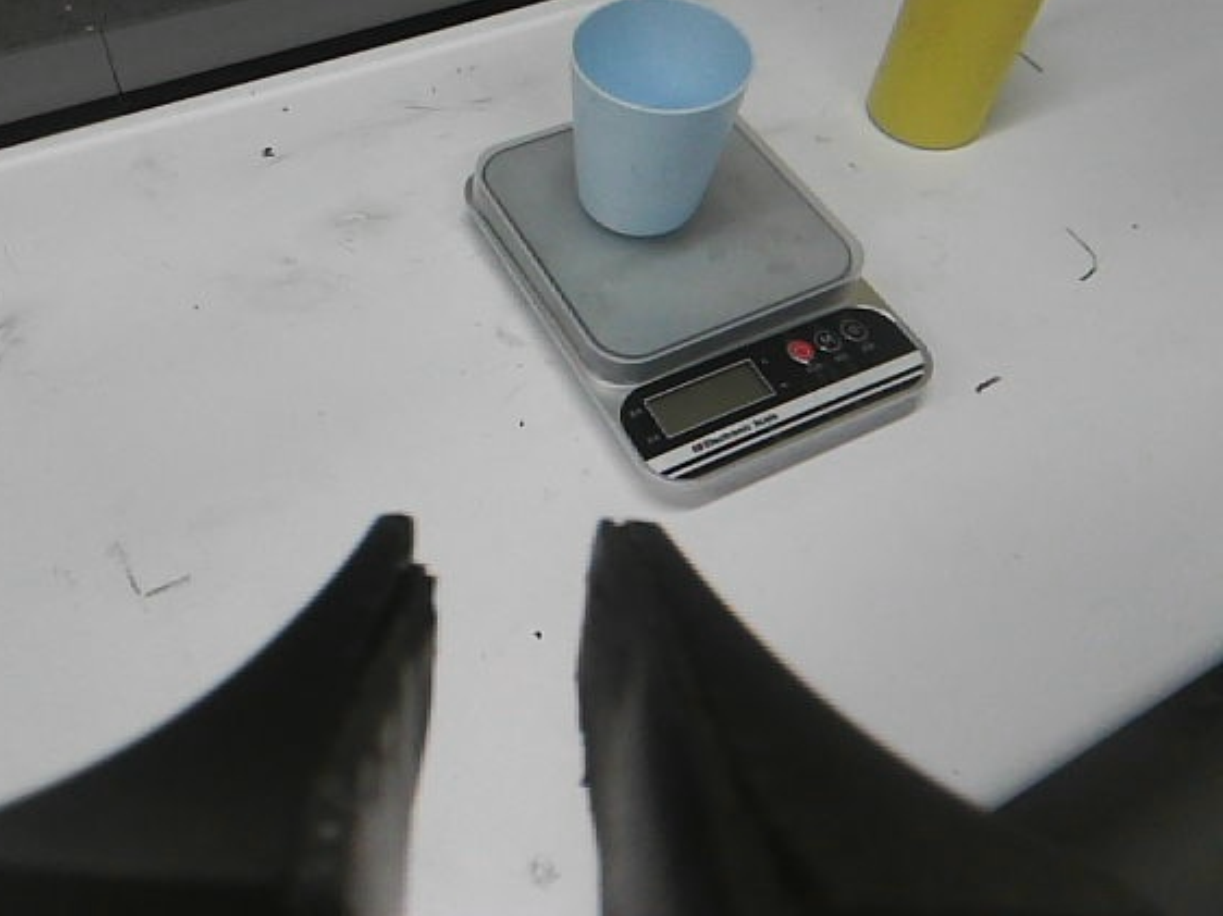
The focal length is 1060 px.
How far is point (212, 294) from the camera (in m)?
0.503
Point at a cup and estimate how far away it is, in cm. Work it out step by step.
Location: (660, 64)
Opposite edges: (573, 116), (734, 116)
Size in the image = 734 - 573 = 161 px
True size ~ 6.6 cm
Distance = focal length * true size / size in the image = 1060 * 6.6 / 161 = 43.5 cm
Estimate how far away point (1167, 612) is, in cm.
41.9
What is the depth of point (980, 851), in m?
0.065
